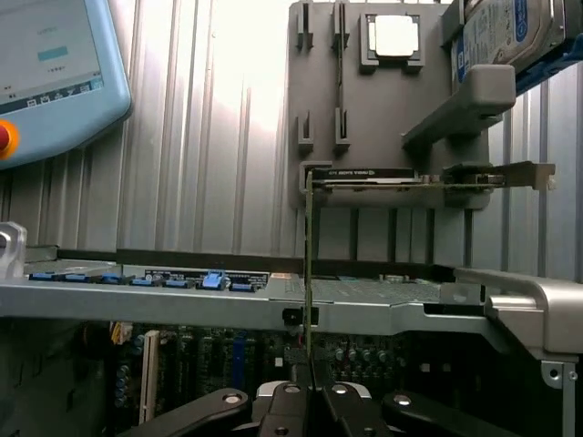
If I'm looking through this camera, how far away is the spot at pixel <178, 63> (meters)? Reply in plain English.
From the viewpoint of this photo, the spot at pixel <178, 63> is 0.374 m away.
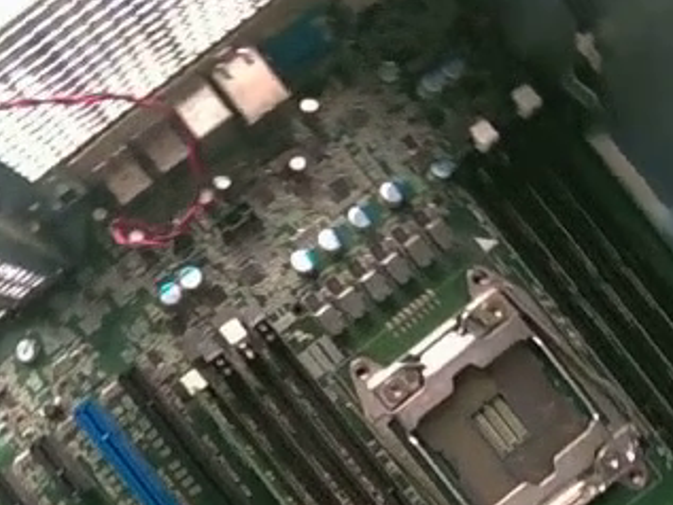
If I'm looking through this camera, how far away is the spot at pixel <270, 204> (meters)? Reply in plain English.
From the viewpoint of this photo, the spot at pixel <270, 204> is 0.320 m away.
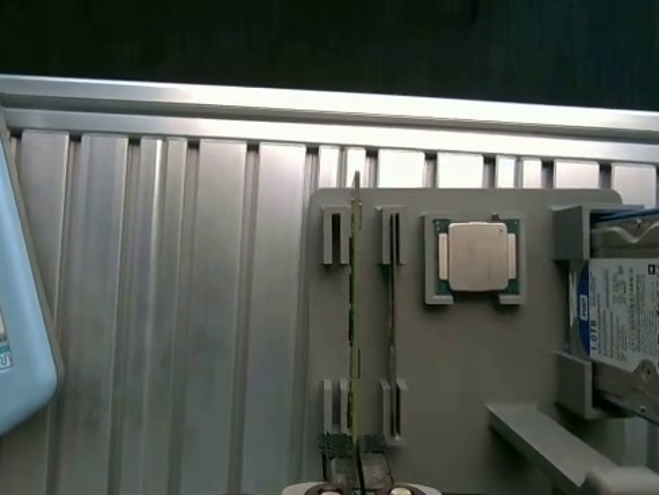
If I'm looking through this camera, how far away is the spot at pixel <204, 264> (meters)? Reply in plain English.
From the viewpoint of this photo, the spot at pixel <204, 264> is 0.352 m away.
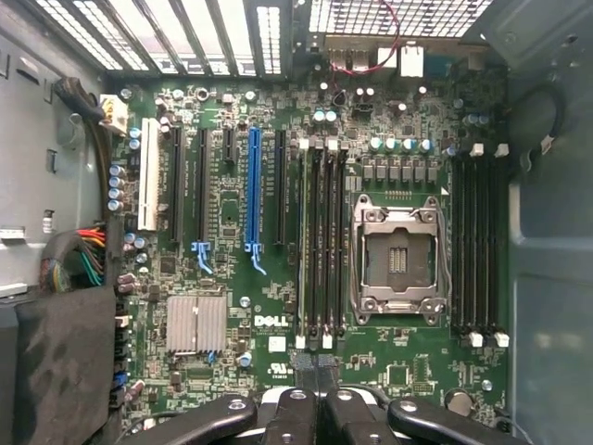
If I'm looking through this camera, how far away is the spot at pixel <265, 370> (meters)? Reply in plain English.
From the viewpoint of this photo, the spot at pixel <265, 370> is 0.290 m away.
